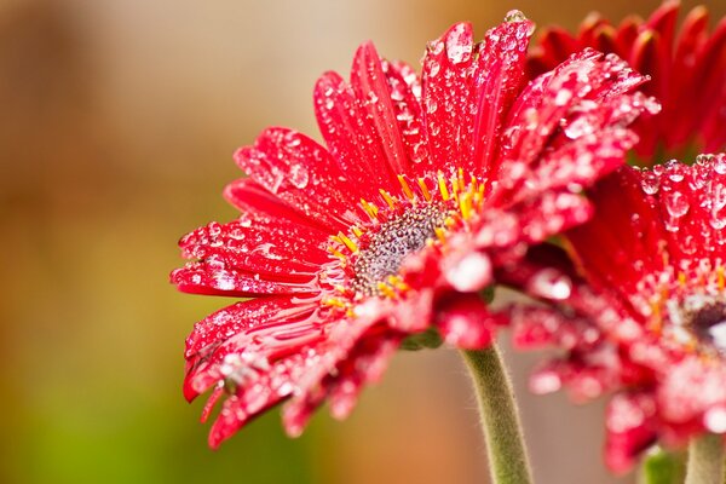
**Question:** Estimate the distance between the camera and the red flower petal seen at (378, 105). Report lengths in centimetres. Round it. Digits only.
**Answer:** 26

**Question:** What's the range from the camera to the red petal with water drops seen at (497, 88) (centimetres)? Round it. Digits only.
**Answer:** 24

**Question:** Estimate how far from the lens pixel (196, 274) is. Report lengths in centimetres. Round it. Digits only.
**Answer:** 25

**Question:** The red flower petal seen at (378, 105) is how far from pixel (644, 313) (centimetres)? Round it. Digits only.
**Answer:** 7

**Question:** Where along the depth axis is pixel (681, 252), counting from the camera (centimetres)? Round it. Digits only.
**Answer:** 23

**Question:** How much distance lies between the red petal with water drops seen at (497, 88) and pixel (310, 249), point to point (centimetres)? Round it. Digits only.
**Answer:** 5

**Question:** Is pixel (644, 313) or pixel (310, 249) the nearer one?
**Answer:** pixel (644, 313)

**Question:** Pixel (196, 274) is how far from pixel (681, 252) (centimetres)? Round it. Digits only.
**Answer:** 8

